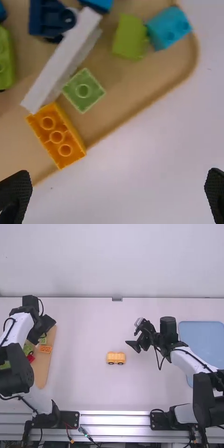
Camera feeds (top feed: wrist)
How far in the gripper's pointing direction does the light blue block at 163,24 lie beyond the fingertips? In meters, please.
0.116m.

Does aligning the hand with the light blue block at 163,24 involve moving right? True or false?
True.

